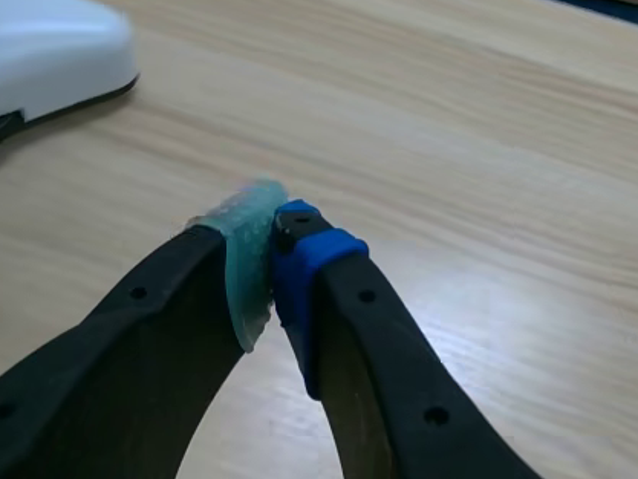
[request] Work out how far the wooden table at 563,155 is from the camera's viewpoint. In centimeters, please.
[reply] 33.6 cm
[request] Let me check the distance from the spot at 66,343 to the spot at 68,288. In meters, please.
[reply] 0.201 m
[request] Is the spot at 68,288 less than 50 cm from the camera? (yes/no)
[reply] Yes
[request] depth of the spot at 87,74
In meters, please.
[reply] 0.298 m
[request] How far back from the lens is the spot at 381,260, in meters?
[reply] 0.288 m
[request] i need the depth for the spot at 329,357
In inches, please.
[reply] 3.9 in
